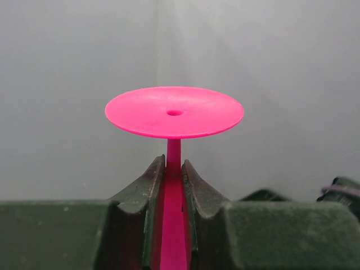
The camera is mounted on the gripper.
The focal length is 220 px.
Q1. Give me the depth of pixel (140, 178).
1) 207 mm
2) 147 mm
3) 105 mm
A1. 3

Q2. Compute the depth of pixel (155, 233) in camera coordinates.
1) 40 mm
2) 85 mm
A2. 2

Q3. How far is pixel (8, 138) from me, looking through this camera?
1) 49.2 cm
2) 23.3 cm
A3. 1

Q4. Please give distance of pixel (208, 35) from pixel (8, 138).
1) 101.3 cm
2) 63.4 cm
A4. 2

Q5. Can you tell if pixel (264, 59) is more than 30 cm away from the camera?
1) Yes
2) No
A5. 1

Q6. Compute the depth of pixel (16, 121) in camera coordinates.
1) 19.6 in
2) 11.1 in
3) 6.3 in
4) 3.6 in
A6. 1

